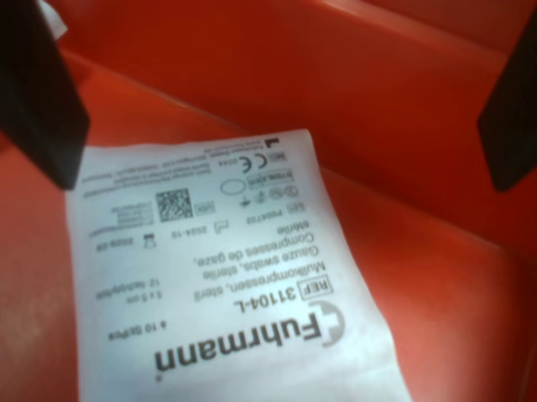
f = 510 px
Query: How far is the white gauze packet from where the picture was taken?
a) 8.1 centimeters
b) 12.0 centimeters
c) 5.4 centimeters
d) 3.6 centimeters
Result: b) 12.0 centimeters
